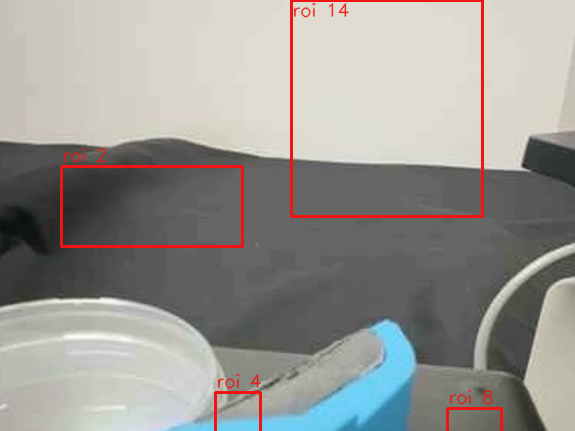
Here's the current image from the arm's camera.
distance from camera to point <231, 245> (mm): 667
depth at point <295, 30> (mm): 1073
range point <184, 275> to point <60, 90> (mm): 677
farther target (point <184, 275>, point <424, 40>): point <424, 40>
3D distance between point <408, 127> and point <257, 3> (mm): 308
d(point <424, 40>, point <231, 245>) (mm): 562
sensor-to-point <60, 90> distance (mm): 1149
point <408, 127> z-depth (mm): 1105
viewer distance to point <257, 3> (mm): 1067
